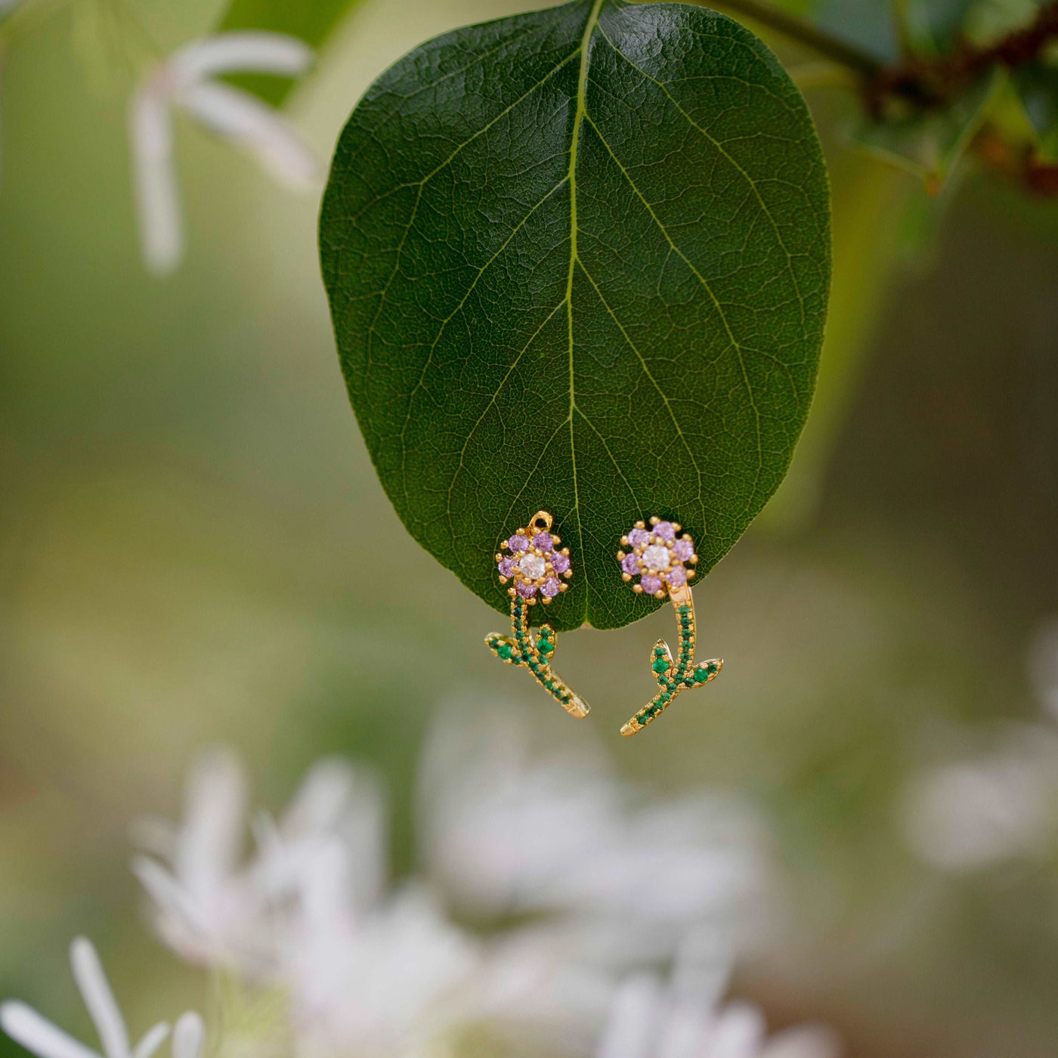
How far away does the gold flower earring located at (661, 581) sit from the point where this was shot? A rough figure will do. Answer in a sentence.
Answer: The gold flower earring located at (661, 581) sits 0.14 meters from the camera.
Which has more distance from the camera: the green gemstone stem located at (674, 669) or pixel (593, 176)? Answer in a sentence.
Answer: Depth comparison of pixel (593, 176) and the green gemstone stem located at (674, 669): the farther is the green gemstone stem located at (674, 669).
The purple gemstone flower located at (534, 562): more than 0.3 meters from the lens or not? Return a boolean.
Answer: false
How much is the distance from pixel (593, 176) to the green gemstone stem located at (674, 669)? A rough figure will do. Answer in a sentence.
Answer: The vector from pixel (593, 176) to the green gemstone stem located at (674, 669) has a length of 0.05 meters.
